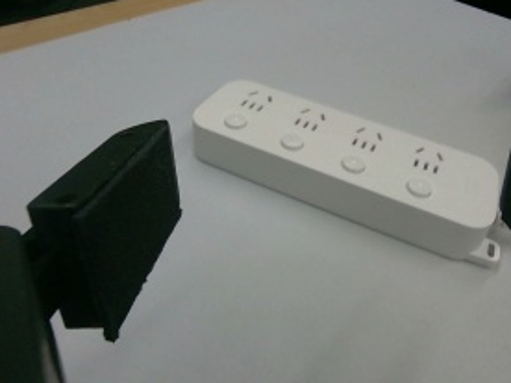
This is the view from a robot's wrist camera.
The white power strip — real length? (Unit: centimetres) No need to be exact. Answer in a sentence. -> That's around 20 cm.
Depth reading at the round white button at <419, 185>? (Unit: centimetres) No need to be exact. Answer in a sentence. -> I'd estimate 24 cm.
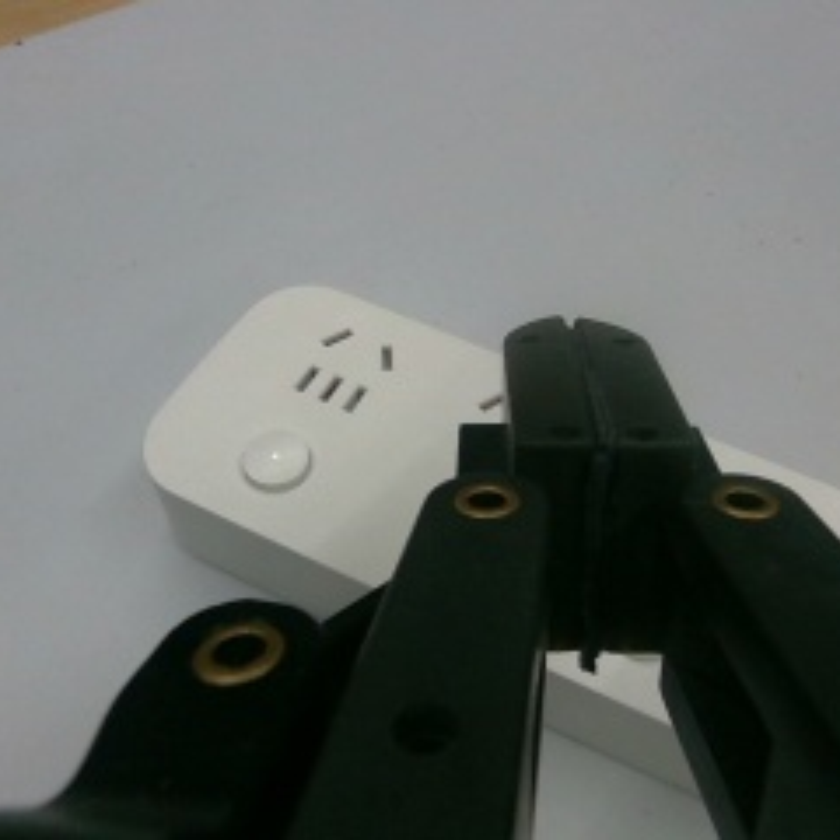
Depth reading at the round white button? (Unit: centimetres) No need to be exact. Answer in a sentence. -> I'd estimate 17 cm.
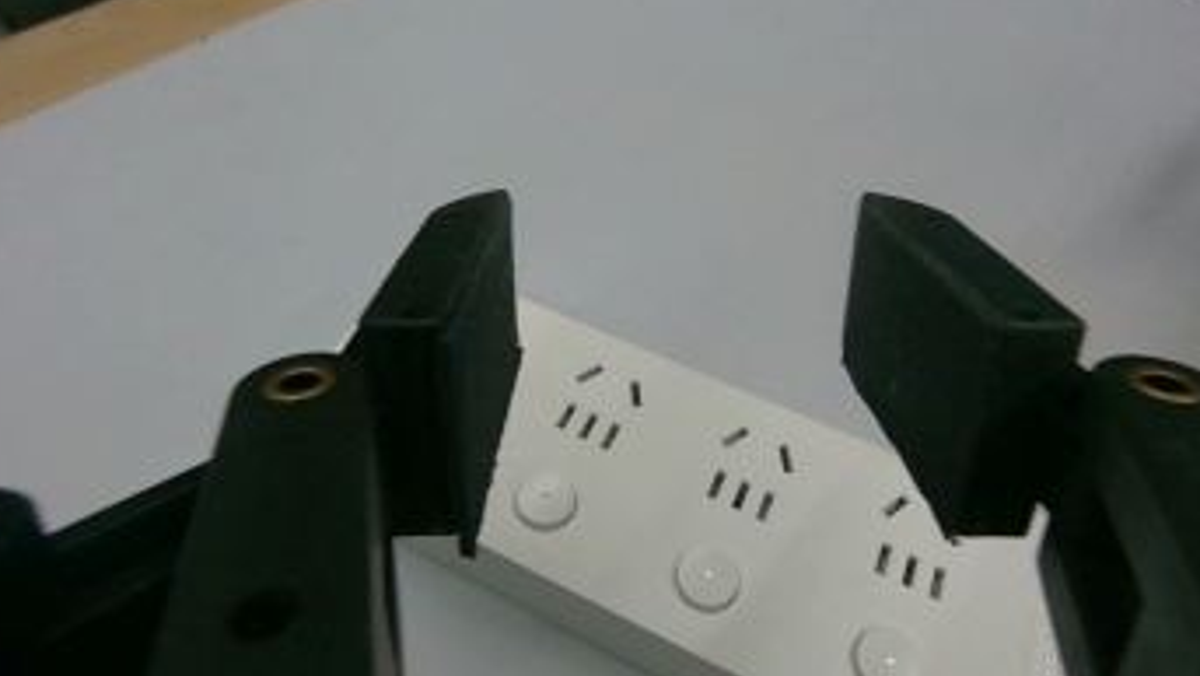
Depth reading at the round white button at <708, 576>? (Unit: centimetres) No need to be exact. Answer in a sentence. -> I'd estimate 17 cm.
